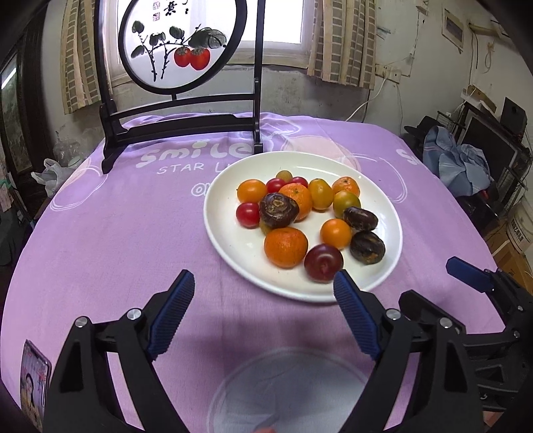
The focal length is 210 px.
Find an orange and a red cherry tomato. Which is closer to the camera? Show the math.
Orange: pixel (285, 245), depth ≈ 19.3 cm
Red cherry tomato: pixel (247, 214), depth ≈ 23.4 cm
Depths: 19.3 < 23.4
Closer to the camera: orange
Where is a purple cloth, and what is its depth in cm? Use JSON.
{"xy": [112, 241], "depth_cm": 22.2}
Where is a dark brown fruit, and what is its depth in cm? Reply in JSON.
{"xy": [367, 248], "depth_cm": 20.1}
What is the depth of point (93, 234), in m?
0.225
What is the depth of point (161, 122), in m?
0.373
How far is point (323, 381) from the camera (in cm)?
13.4
